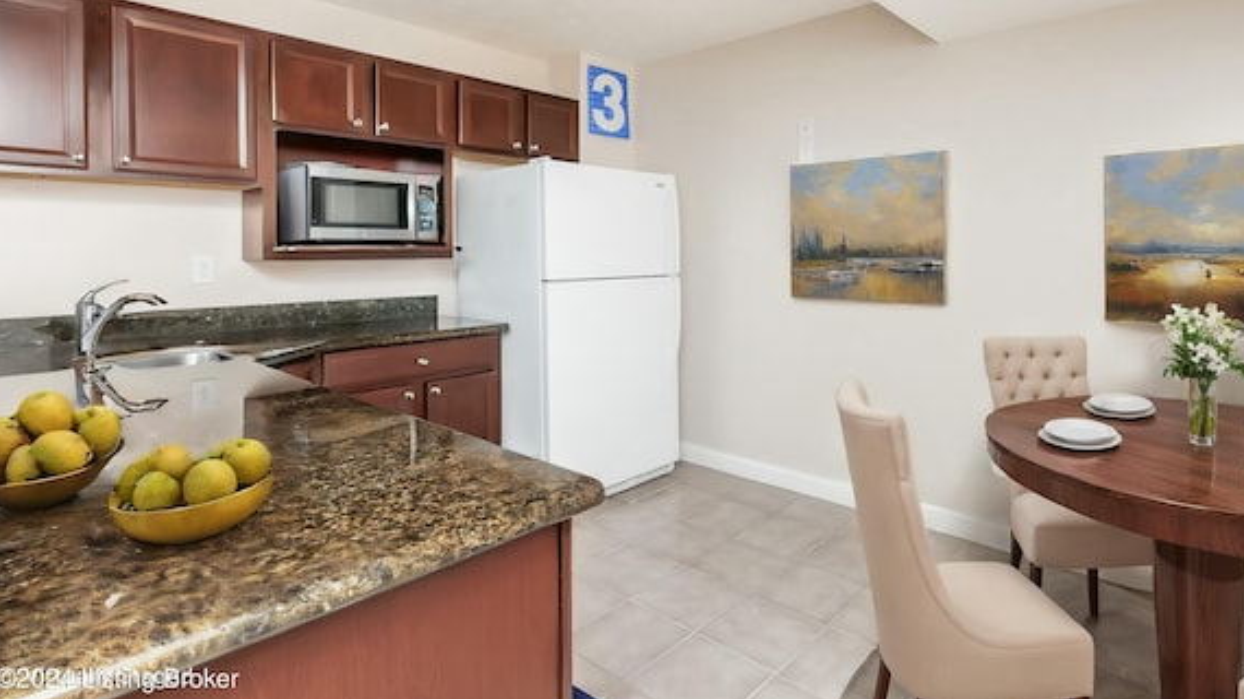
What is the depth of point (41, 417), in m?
1.013
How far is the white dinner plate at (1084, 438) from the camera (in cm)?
177.3
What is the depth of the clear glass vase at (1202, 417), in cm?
181.4
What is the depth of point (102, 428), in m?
1.041
